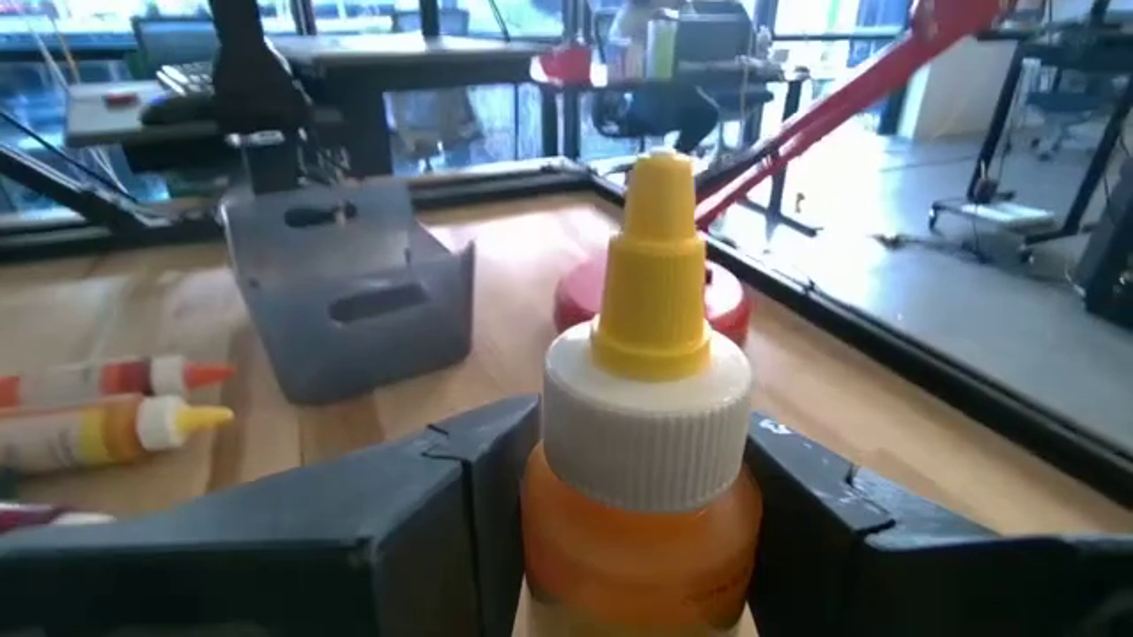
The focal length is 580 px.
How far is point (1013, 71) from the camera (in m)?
2.765
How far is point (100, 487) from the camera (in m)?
0.286
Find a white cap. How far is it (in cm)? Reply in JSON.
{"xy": [643, 439], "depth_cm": 6.5}
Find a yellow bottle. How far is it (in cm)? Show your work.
Pixel: (643, 505)
Opposite edges: (544, 393), (749, 393)
Size in pixels = 749 − 544 = 205 px
Actual size ≈ 2.5 cm
Distance = focal length × actual size ÷ size in pixels = 580 × 2.5 ÷ 205 = 7.1 cm
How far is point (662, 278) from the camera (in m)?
0.067
